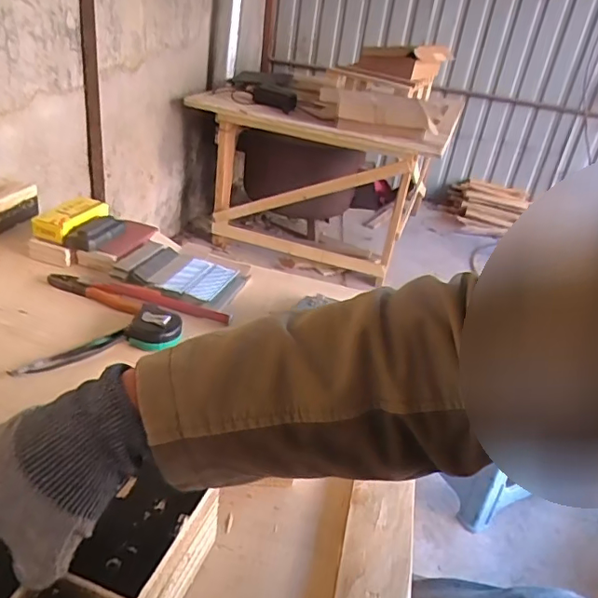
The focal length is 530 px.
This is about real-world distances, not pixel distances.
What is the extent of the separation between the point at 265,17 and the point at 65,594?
2.24 metres

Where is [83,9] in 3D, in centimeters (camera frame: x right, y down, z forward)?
(-52.8, -70.8, 130.6)

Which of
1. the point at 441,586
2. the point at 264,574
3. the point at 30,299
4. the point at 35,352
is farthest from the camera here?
the point at 30,299

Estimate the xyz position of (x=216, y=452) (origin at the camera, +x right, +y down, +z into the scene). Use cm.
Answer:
(-4.9, 9.2, 31.5)

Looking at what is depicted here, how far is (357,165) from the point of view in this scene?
2035 millimetres

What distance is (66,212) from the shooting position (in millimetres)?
855

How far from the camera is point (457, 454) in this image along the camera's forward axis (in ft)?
1.05

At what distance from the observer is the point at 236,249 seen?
7.181 feet

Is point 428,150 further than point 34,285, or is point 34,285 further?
point 428,150

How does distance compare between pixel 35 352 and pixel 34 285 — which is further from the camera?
pixel 34 285

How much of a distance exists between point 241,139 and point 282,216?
43.3 centimetres

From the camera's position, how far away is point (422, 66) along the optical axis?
1937 mm

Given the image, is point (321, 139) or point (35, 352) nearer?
point (35, 352)

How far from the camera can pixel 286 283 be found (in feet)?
2.96

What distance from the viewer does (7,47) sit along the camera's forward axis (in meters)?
1.12

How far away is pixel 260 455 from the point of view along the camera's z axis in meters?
0.32

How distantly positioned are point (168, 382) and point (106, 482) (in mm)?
66

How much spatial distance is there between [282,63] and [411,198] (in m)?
0.83

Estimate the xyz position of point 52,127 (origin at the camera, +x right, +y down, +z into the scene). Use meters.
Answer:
(-0.608, -0.424, 1.312)

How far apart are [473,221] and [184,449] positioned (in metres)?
2.57

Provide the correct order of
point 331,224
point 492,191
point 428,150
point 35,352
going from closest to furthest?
point 35,352 → point 428,150 → point 331,224 → point 492,191

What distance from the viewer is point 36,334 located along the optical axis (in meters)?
0.69

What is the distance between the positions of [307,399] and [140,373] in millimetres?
100
